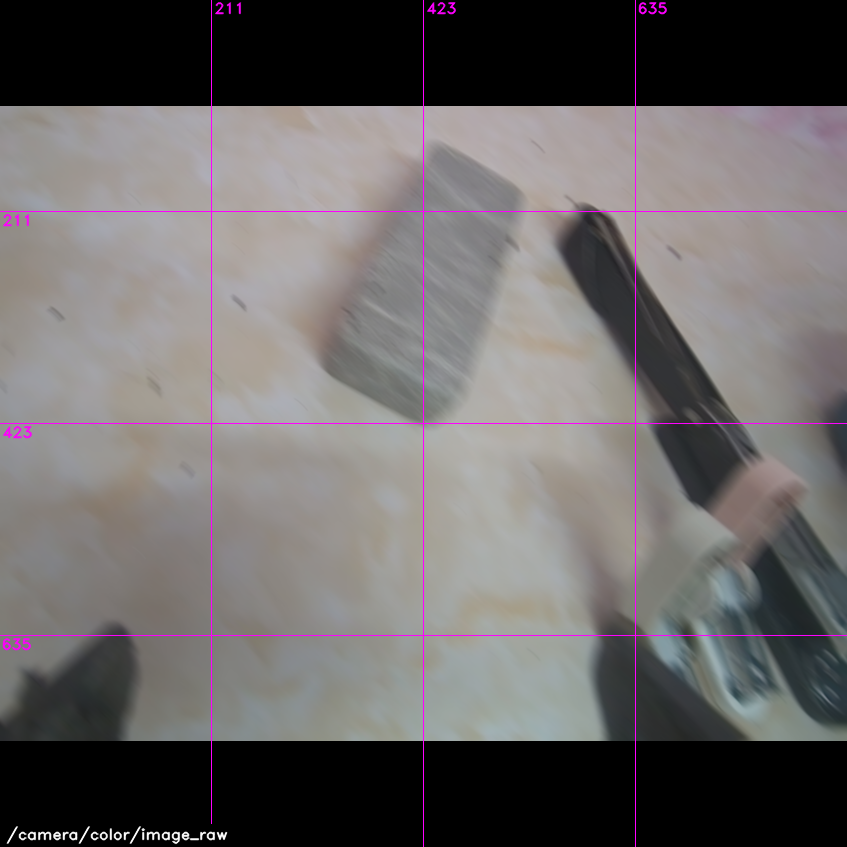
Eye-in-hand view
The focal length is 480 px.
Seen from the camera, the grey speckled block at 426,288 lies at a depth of 23.8 centimetres.
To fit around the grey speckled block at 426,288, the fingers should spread 6.4 centimetres.
